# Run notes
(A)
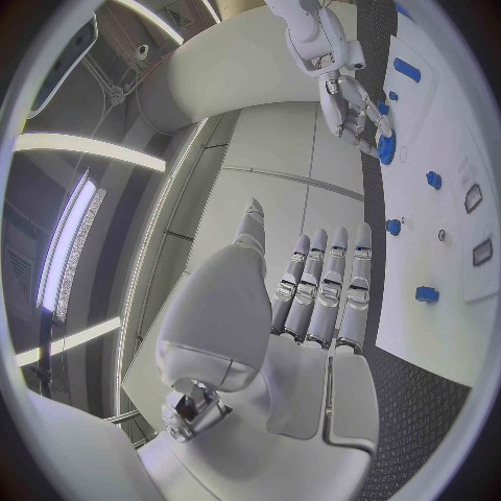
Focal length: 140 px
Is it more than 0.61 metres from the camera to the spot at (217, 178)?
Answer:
yes
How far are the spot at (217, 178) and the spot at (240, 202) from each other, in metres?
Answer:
Somewhere around 0.35 metres.
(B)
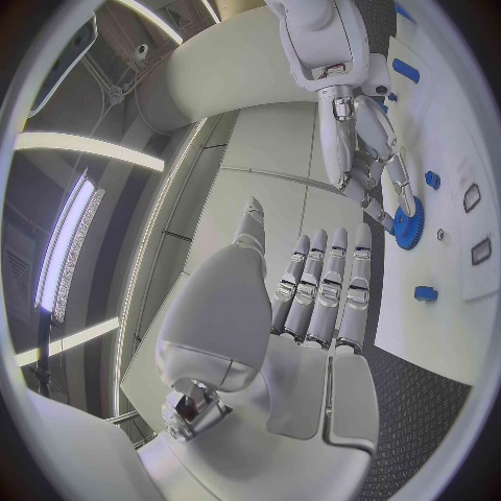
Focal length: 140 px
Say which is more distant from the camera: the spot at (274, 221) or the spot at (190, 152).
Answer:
The spot at (190, 152) is the farther one.
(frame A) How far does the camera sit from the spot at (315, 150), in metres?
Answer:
Roughly 1.01 metres.
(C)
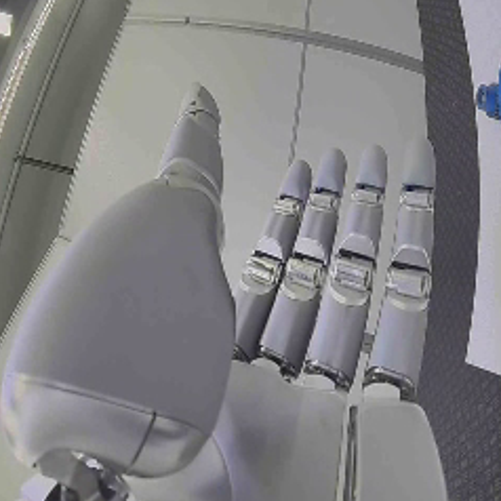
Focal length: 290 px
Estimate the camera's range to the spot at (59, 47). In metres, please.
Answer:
Looks like 1.55 metres.
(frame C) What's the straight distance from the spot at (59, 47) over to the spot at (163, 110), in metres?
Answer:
Approximately 1.41 metres.
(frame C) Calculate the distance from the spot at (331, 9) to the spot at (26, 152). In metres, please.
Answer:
I get 2.06 metres.
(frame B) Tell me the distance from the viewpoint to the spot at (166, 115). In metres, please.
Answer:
The spot at (166, 115) sits about 1.28 metres away.
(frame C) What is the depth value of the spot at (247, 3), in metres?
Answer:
That's 0.96 metres.
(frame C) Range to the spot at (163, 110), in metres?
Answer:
Depth: 1.00 metres.
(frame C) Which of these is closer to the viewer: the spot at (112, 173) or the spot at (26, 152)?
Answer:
It's the spot at (112, 173).
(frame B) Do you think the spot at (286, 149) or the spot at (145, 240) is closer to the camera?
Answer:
The spot at (286, 149), it seems.
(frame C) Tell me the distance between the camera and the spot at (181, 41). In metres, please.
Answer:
About 1.00 metres.
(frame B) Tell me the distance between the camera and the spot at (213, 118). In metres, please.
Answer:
Maybe 2.02 metres.
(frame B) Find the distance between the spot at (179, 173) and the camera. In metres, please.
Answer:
It's about 1.84 metres away.
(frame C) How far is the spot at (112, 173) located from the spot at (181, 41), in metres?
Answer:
0.52 metres or so.
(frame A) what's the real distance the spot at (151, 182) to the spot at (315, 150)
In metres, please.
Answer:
Straight line: 2.08 metres.
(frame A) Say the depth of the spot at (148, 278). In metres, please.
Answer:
About 1.78 metres.
